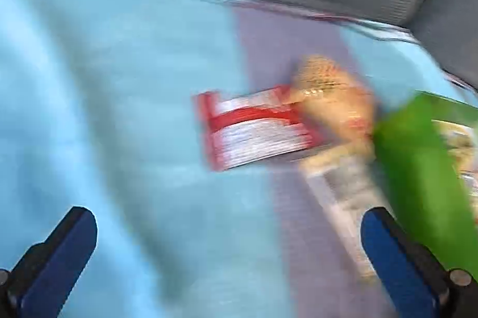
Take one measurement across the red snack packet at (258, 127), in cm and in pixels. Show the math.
Physical size ≈ 4.7 cm
Opposite edges: (250, 95), (267, 158)
Size in pixels = √((267 − 250)² + (158 − 95)²) = 65 px
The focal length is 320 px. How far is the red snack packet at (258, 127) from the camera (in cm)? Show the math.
Depth = focal length × physical size ÷ size in pixels = 320 × 4.7 ÷ 65 = 23.1 cm
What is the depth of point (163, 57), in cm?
24.6
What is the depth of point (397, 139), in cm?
25.5
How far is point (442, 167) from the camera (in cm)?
20.9
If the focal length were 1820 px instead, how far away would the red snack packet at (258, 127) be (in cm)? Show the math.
Depth = focal length × physical size ÷ size in pixels = 1820 × 4.7 ÷ 65 = 131.6 cm
